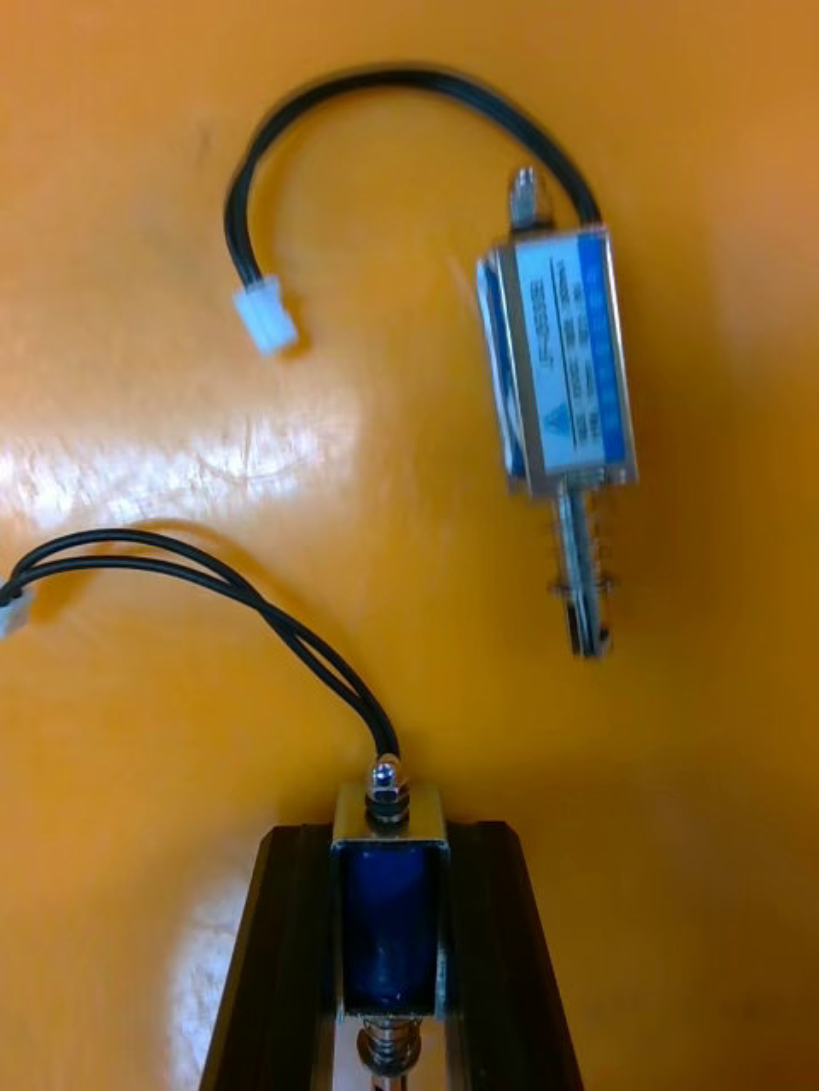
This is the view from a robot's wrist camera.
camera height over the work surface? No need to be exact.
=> approx. 10 centimeters
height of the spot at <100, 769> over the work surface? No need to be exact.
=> approx. 0 centimeters
